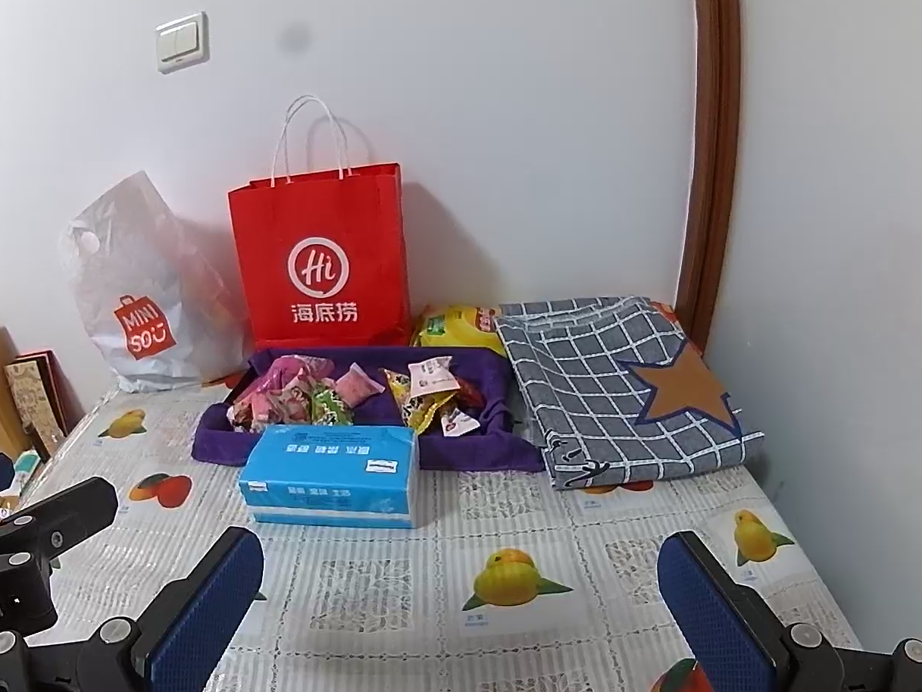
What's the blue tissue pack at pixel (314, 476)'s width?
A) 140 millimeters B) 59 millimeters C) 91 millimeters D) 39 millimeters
C

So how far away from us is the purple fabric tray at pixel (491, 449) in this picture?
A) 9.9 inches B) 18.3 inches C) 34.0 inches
B

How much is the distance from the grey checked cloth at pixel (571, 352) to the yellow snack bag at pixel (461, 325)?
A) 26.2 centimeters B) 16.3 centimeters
B

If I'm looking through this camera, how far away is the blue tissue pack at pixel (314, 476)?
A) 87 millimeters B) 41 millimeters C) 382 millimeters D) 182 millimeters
C

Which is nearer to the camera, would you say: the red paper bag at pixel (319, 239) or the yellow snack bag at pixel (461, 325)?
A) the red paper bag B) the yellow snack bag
A

